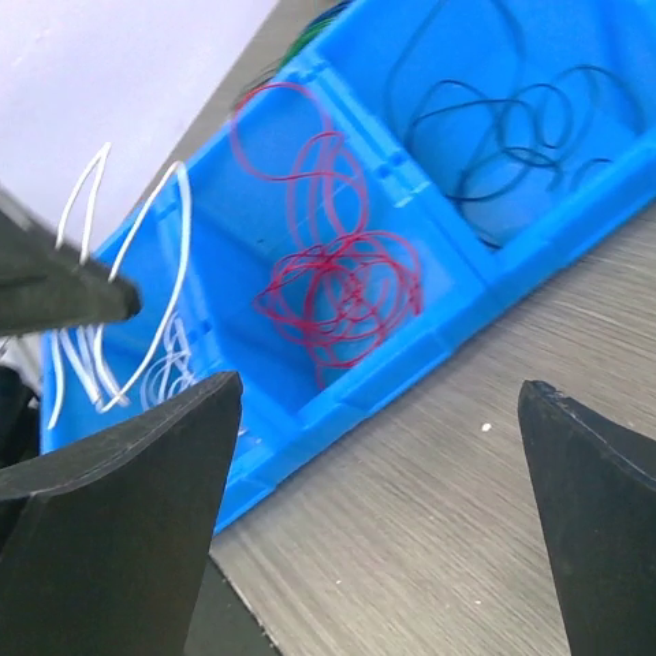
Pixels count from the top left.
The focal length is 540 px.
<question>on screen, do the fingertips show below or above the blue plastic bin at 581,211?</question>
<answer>below</answer>
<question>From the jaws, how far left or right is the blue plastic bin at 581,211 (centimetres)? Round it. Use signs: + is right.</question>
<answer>+11</answer>
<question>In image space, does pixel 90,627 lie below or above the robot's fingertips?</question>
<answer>below</answer>
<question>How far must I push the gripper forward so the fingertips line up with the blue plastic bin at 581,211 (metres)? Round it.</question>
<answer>0.15</answer>
